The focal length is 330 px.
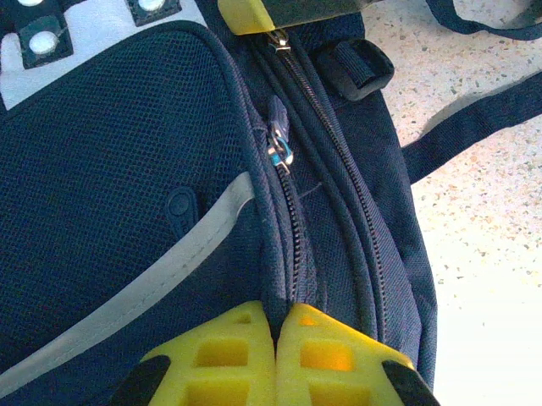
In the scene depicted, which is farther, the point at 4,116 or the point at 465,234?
the point at 465,234

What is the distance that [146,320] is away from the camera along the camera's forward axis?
109 mm

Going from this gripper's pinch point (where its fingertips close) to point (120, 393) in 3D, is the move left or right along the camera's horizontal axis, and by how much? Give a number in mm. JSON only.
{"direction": "left", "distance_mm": 26}

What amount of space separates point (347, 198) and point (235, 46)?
0.299 feet

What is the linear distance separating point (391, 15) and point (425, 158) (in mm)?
108

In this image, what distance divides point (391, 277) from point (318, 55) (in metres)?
0.119

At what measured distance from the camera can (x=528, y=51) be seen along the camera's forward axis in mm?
221

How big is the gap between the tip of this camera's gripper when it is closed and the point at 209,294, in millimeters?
25

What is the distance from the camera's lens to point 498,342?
198mm

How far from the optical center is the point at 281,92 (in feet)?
0.483

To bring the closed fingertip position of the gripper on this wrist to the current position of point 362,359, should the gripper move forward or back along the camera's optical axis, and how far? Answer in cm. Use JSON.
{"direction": "back", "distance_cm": 3.0}

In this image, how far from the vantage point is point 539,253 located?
7.98 inches

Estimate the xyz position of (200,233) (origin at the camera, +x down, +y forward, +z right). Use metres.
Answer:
(0.010, 0.106, -0.023)

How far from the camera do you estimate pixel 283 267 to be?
86 mm

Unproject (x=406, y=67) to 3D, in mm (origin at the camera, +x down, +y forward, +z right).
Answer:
(-95, 229, 95)

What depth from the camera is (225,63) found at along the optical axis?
11.5 cm

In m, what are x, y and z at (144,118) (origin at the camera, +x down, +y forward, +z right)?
(-0.033, 0.128, -0.049)

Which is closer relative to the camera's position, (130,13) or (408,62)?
(130,13)

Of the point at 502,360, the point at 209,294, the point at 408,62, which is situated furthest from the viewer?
the point at 408,62

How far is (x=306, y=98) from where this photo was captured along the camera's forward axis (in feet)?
0.471

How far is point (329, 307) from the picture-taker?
0.114m

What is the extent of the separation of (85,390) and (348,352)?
0.100 m

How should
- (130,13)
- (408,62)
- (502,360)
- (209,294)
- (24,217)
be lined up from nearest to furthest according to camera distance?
(209,294) → (24,217) → (130,13) → (502,360) → (408,62)

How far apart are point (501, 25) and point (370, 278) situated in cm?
22.2

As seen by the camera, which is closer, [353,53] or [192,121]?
[192,121]

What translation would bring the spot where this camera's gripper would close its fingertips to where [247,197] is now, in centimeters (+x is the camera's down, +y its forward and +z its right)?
(-3.6, 0.5, -0.8)
